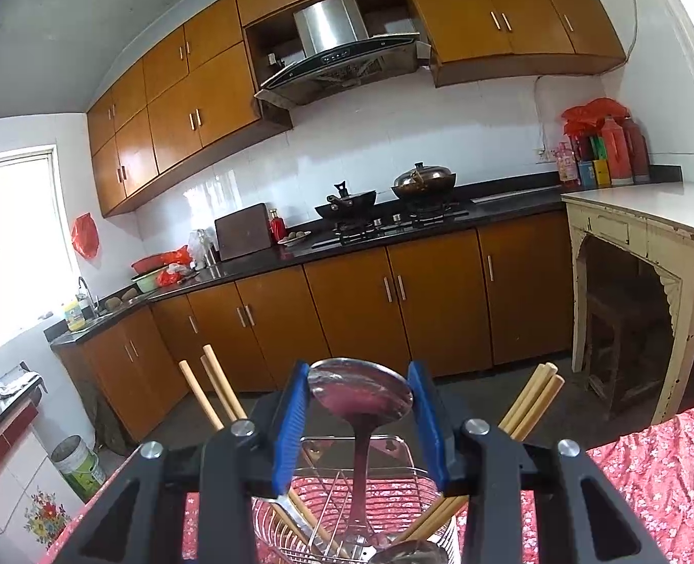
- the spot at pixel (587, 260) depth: 3 ft.
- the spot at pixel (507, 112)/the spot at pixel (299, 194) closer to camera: The spot at pixel (507, 112).
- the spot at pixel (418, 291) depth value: 4 ft.
